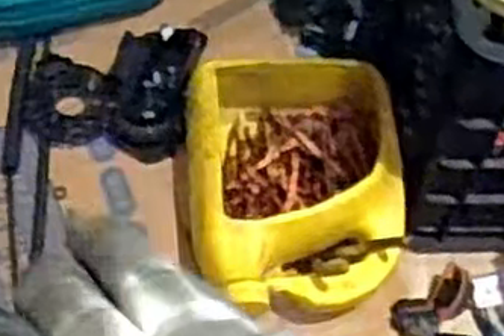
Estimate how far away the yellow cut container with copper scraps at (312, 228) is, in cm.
88.3
